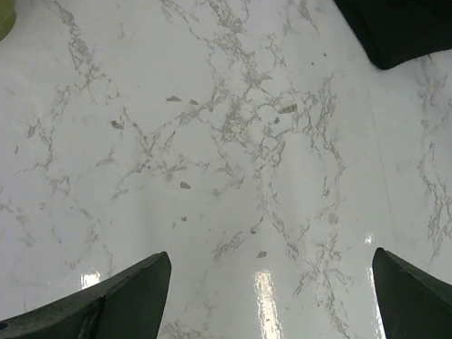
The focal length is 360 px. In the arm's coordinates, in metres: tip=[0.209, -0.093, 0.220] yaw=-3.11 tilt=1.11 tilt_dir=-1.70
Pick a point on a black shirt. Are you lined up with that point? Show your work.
Black shirt: pixel (415, 27)
Going straight down, the gripper lands at: (203, 277)
Gap right in the picture: about 0.254 m
Gap up in the picture: about 0.320 m
Picture right, in the arm's axes = (cos(yaw), sin(yaw)) = (cos(-3.11), sin(-3.11)) = (-1.000, -0.032)
Picture up, in the arm's axes = (-sin(yaw), cos(yaw)) = (0.032, -1.000)
Move = gap right * picture right + gap up * picture up = 0.254 * (-1.000, -0.032) + 0.320 * (0.032, -1.000) = (-0.244, -0.328) m
New position = tip + move = (0.209, -0.093) + (-0.244, -0.328) = (-0.035, -0.421) m
Distance to move = sqrt((-0.244)^2 + (-0.328)^2) = 0.409 m
Lined up (within 0.02 m)? 0.409 >= 0.02, so no
